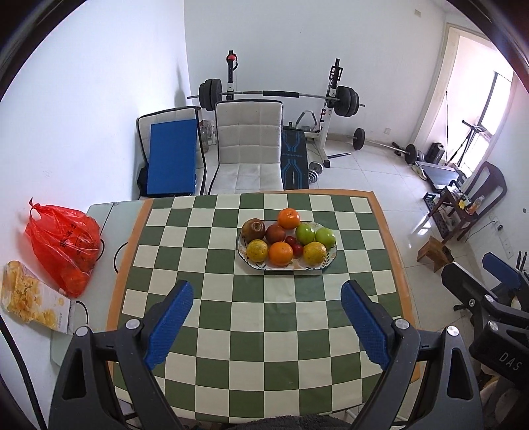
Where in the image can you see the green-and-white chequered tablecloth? (264, 330)
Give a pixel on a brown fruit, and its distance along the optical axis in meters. (253, 229), 0.53 m
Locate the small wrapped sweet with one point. I can't tell, because I don't see any small wrapped sweet.
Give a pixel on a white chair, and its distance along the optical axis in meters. (248, 149), 1.22 m
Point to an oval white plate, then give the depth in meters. (326, 262), 0.53 m
